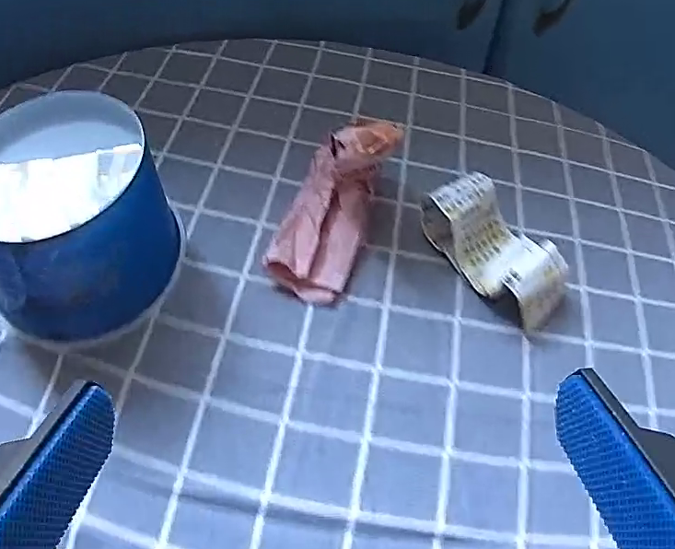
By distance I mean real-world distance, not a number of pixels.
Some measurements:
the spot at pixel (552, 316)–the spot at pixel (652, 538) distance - 15.0cm
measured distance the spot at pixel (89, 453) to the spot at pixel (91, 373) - 9.3cm
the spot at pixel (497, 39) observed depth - 36.7cm
